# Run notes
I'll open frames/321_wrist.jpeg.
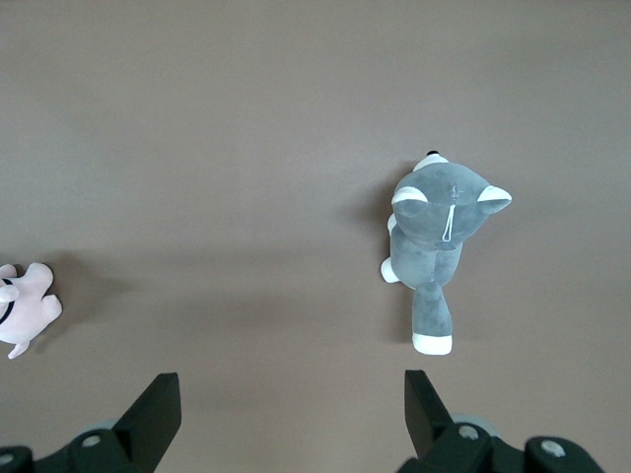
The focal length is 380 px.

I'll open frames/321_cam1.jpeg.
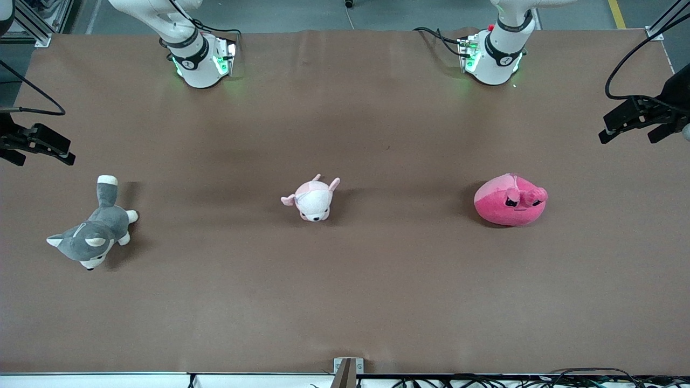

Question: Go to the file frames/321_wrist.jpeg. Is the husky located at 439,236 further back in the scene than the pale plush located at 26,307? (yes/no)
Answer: no

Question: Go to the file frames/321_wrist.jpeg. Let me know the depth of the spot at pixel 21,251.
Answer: 23.9 inches

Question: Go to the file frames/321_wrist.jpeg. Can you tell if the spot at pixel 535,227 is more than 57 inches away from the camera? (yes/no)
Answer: no

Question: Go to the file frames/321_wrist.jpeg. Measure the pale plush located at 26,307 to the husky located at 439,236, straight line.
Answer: 23.3 inches

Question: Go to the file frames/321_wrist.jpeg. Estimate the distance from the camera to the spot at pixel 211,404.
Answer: 24.9 inches

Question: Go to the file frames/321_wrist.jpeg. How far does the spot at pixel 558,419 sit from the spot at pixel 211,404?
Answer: 23.0 inches

